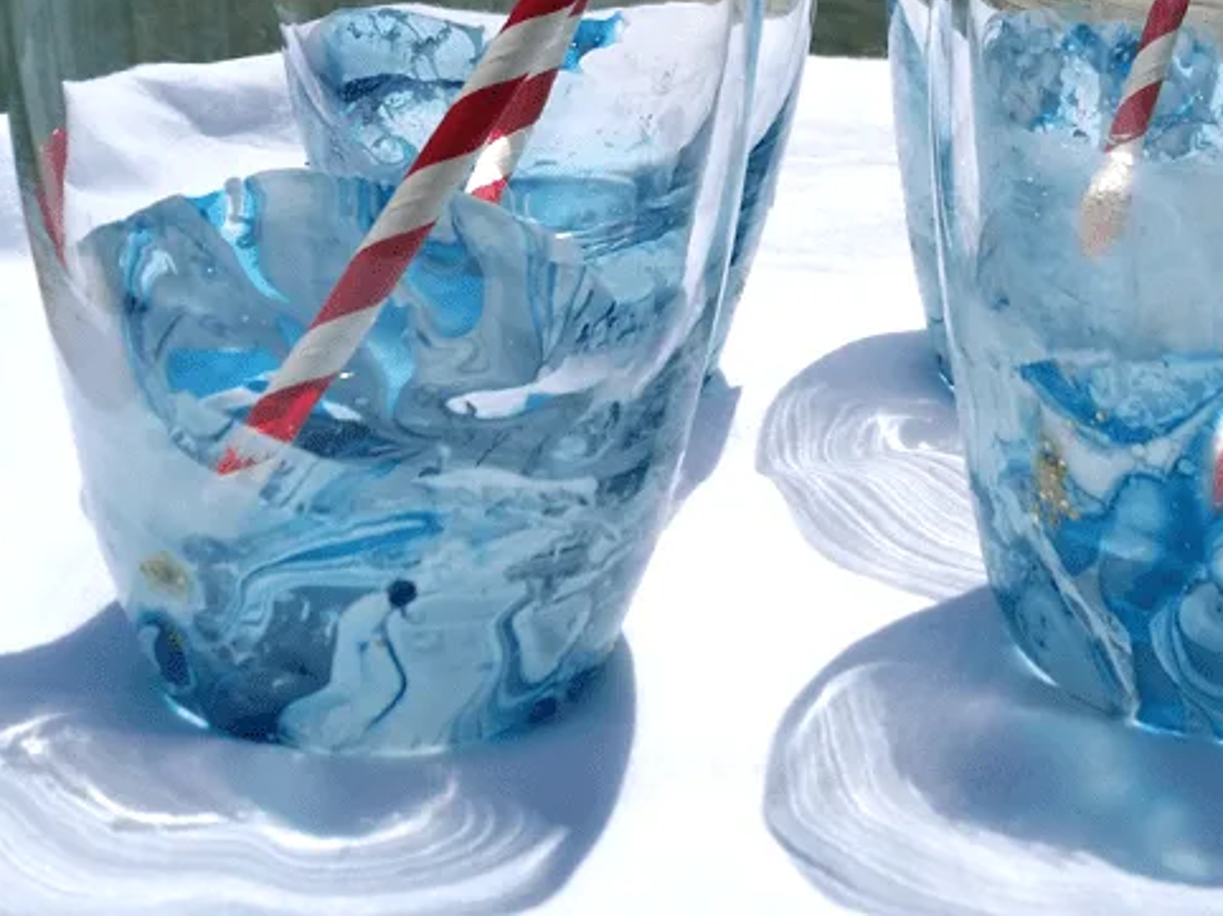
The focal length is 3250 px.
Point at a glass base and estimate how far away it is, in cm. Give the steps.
Position in the image: (447, 747)
Opposite edges: (173, 716), (605, 676)
Apparent span = √((605 − 173)² + (716 − 676)²) = 434 px
True span ≈ 5.3 cm
Depth = focal length × true span ÷ apparent span = 3250 × 5.3 ÷ 434 = 39.7 cm
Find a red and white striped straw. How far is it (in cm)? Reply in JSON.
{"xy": [521, 39], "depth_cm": 36.3}
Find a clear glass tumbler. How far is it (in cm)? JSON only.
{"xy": [272, 178], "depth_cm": 40.3}
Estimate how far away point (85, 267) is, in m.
0.382
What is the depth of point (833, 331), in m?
0.507
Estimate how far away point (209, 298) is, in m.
0.384
